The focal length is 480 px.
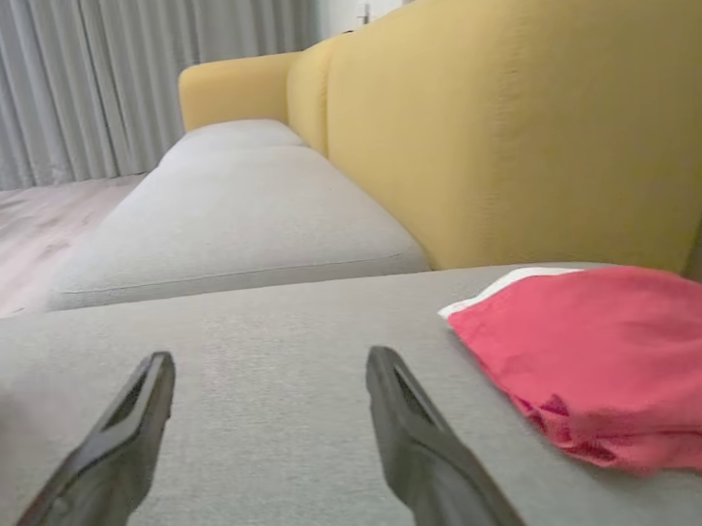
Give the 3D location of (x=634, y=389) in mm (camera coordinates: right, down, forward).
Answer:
(139, 64, 254)

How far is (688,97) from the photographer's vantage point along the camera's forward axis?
0.615 m

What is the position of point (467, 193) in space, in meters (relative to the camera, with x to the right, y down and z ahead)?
(0.144, -0.086, 0.662)

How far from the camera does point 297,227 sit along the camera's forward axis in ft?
2.404

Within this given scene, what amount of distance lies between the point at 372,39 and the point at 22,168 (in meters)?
3.338

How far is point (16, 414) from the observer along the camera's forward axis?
26.4cm

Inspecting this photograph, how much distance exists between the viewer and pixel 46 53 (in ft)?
10.365

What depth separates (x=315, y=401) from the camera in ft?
0.932

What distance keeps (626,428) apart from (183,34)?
3.757 m

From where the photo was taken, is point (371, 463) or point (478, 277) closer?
point (371, 463)

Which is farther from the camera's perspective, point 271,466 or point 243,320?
point 243,320

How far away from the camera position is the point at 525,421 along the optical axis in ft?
0.898

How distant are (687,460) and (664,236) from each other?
0.505 meters

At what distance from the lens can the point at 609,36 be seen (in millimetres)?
579

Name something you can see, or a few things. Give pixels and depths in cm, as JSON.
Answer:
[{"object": "yellow backrest", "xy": [513, 106], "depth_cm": 59.8}]

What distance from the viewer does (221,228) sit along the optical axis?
72.5 cm

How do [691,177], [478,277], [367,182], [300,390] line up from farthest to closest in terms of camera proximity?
[367,182]
[691,177]
[478,277]
[300,390]

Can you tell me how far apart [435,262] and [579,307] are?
42.4cm
